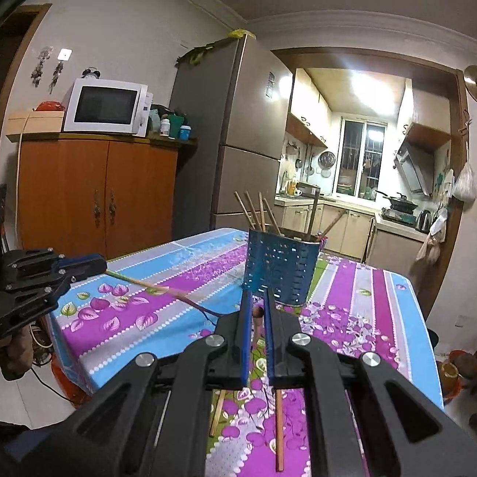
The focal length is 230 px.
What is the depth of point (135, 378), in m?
0.055
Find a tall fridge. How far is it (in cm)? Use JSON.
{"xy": [233, 101], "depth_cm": 95.3}
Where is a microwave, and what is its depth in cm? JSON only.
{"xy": [96, 105], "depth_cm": 61.2}
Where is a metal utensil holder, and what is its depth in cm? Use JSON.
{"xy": [282, 264], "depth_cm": 43.1}
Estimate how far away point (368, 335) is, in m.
0.366
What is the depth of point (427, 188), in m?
1.742
